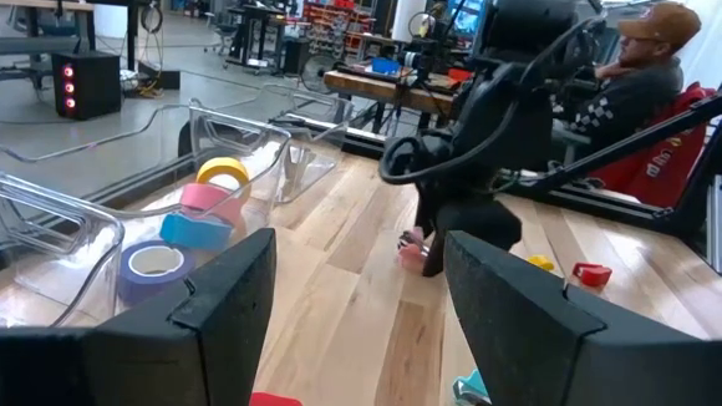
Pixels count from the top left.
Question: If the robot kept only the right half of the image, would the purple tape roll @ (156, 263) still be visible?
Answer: no

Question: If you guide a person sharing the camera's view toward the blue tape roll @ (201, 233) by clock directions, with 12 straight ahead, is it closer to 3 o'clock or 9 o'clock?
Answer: 9 o'clock

